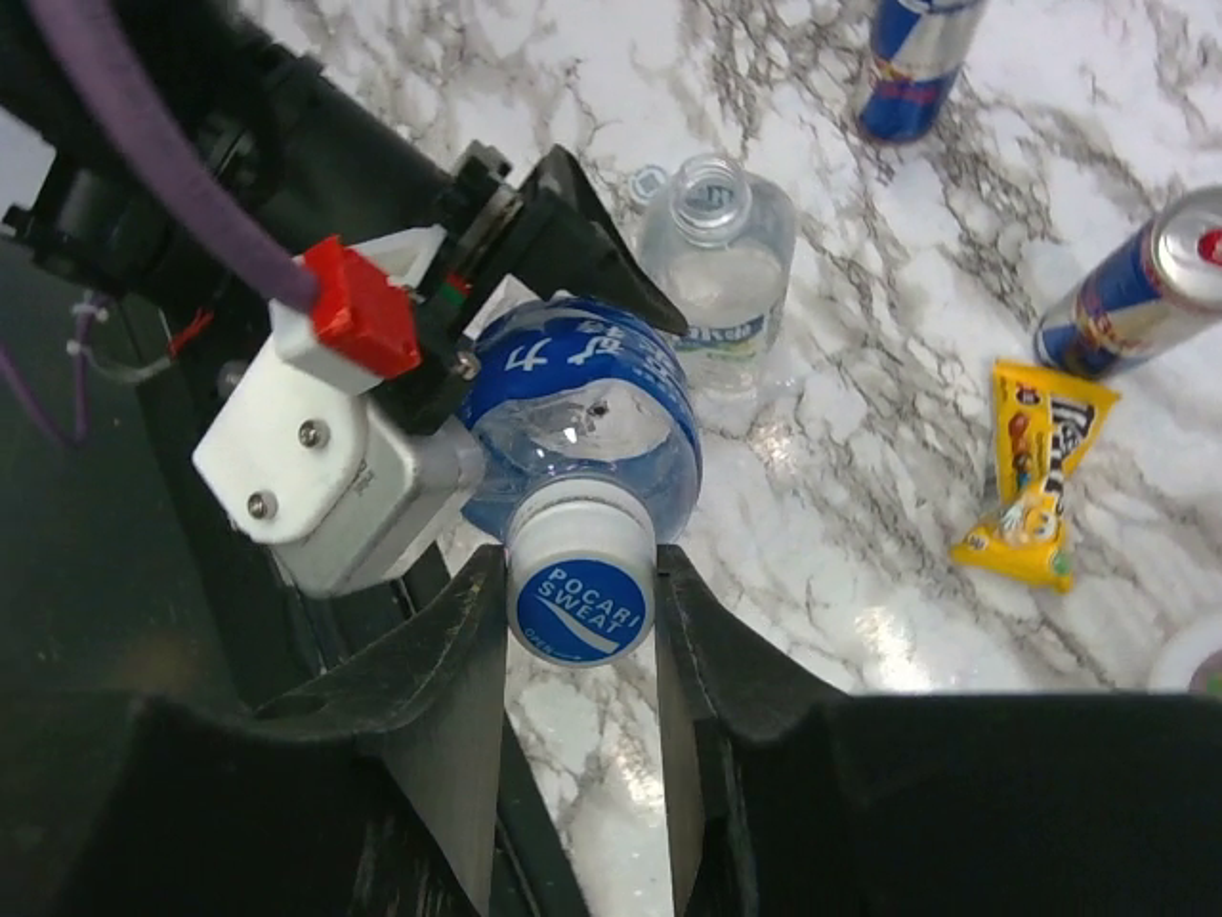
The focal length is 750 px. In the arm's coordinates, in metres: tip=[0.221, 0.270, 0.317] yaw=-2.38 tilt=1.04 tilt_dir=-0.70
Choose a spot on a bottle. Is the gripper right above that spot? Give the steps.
Bottle: at (575, 409)
Going straight down, the gripper lands at: (585, 561)
Offset right in the image ≈ -0.011 m
Offset up in the image ≈ 0.039 m
Image right, in the arm's axes = (cos(yaw), sin(yaw)) = (cos(-2.38), sin(-2.38)) = (-0.724, -0.690)
Image up, in the arm's axes = (-sin(yaw), cos(yaw)) = (0.690, -0.724)
Move = offset right × image right + offset up × image up = -0.011 × (-0.724, -0.690) + 0.039 × (0.690, -0.724) = (0.035, -0.021) m
Goal = tip + move = (0.221, 0.270) + (0.035, -0.021) = (0.256, 0.249) m
Distance to move = √(0.035² + (-0.021)²) = 0.041 m
Lined up (within 0.02 m)? 0.041 ≥ 0.02, so no
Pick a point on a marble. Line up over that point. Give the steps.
Marble: at (936, 247)
Going straight down, the gripper lands at: (585, 561)
Offset right in the image ≈ 0.145 m
Offset up in the image ≈ 0.193 m
Image right, in the arm's axes = (cos(yaw), sin(yaw)) = (cos(-2.38), sin(-2.38)) = (-0.724, -0.690)
Image up, in the arm's axes = (-sin(yaw), cos(yaw)) = (0.690, -0.724)
Move = offset right × image right + offset up × image up = 0.145 × (-0.724, -0.690) + 0.193 × (0.690, -0.724) = (0.028, -0.240) m
Goal = tip + move = (0.221, 0.270) + (0.028, -0.240) = (0.249, 0.030) m
Distance to move = √(0.028² + (-0.240)²) = 0.242 m
Lined up already (within 0.02 m)? 0.242 ≥ 0.02, so no
